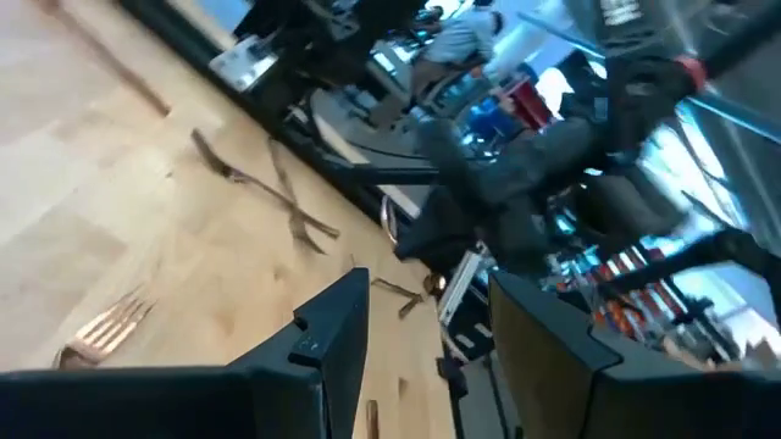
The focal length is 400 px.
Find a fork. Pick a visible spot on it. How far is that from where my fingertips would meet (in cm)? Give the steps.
Where the fingertips would meet: pixel (430, 292), depth: about 11.0 cm
Fork: pixel (106, 331), depth: about 23.4 cm
Forward = object depth - fingertip depth = 23.4 - 11.0 = 12.4 cm
Right of the fingertips: about -18.2 cm
Down from the fingertips: about 4.5 cm
Straight-line distance = sqrt(forward^2 + right^2 + down^2) = sqrt(12.4^2 + (-18.2)^2 + 4.5^2) = 22.5 cm
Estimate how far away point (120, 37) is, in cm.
40.5
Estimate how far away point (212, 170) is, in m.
0.394
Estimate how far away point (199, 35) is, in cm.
50.0
